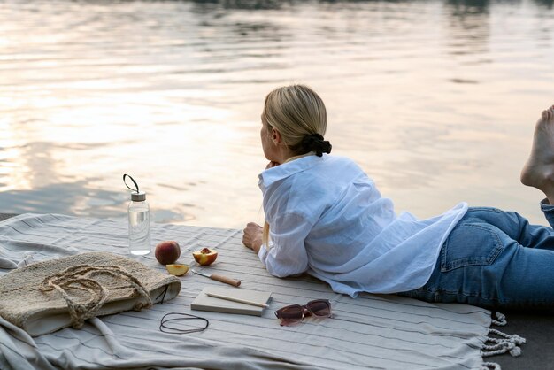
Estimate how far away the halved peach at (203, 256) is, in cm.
361.7
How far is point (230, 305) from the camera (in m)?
3.109
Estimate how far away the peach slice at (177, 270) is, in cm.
348.6
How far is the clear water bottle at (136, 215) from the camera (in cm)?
380.5
